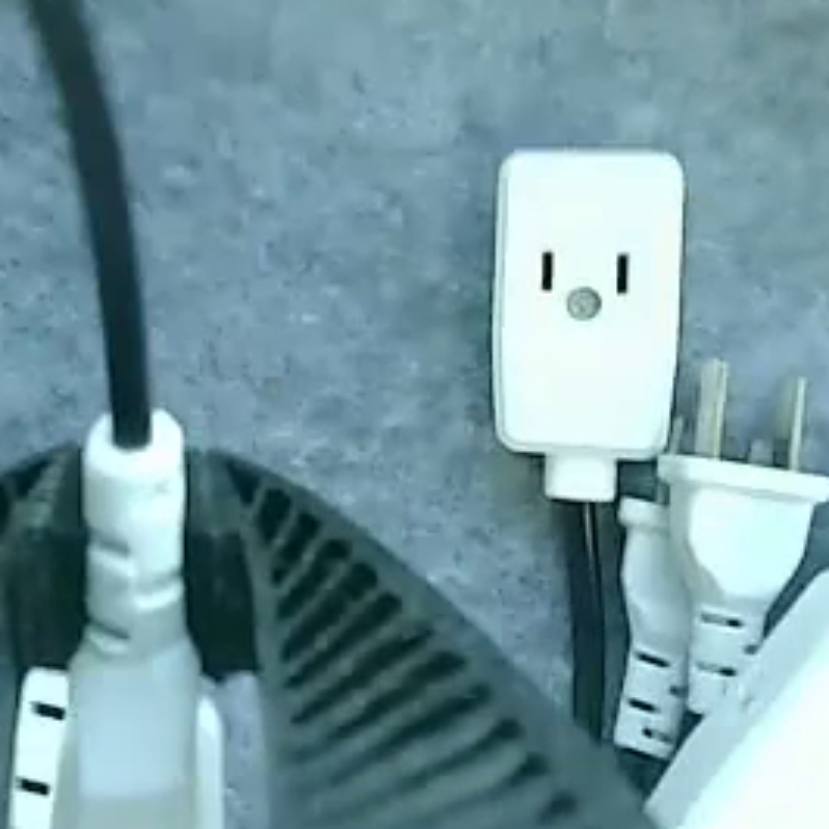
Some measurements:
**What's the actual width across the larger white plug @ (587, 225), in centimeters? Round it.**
roughly 3 cm

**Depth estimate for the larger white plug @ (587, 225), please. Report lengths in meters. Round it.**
roughly 0.23 m

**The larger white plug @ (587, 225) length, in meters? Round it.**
roughly 0.06 m

